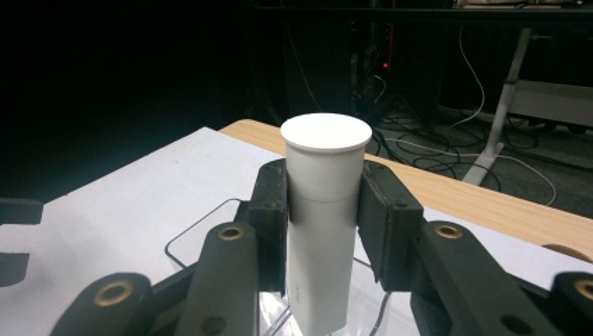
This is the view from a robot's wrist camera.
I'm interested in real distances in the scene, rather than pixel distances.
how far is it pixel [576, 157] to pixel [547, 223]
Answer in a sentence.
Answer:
Pixel [547, 223] lies at a distance from pixel [576, 157] of about 61.3 inches.
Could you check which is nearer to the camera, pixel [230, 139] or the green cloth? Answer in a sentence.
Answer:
I can't tell, because I don't see any green cloth.
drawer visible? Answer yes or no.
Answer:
no
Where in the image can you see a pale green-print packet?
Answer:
I don't see the pale green-print packet anywhere in the frame.
